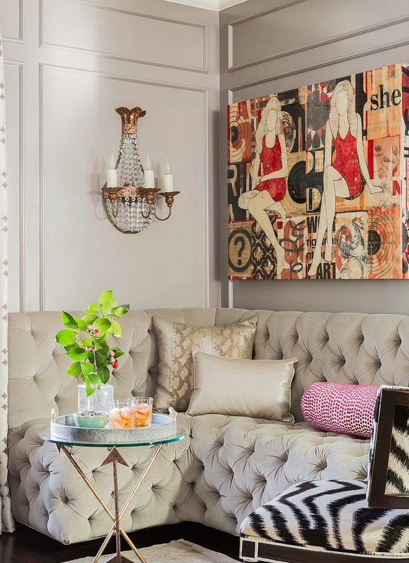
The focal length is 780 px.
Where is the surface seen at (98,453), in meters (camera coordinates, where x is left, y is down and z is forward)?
(0.41, 0.67, 3.00)

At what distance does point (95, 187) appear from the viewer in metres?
3.97

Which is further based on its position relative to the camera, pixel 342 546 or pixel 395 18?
pixel 395 18

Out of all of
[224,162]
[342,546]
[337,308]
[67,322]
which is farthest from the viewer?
[224,162]

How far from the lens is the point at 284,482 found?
2.80 metres

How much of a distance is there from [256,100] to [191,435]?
183 cm

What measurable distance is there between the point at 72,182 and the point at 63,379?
1004 millimetres

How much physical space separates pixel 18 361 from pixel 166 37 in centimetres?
195

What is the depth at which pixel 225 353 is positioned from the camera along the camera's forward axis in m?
3.68

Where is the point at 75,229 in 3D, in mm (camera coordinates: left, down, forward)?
(644, -261, 3891)

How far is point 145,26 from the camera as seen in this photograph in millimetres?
4151

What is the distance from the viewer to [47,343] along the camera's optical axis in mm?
3519

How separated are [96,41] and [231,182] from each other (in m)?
1.01

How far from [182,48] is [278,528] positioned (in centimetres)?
297

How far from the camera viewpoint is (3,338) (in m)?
3.38

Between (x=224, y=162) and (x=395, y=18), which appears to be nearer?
(x=395, y=18)

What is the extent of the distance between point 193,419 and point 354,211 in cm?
118

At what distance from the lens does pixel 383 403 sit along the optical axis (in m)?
1.87

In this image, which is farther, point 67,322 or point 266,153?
point 266,153

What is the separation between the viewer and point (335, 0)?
372cm

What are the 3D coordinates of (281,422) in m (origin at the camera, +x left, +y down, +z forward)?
(-0.33, 0.61, 3.37)

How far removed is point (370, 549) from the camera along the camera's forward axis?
77.5 inches

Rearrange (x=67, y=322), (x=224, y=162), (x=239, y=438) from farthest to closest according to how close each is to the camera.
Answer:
(x=224, y=162), (x=239, y=438), (x=67, y=322)
